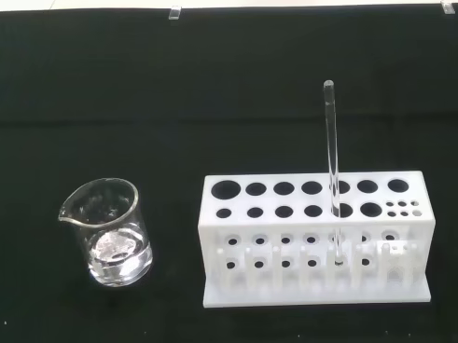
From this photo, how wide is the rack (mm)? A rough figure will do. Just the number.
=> 132
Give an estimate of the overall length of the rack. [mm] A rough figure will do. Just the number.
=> 227
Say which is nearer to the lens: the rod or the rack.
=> rod
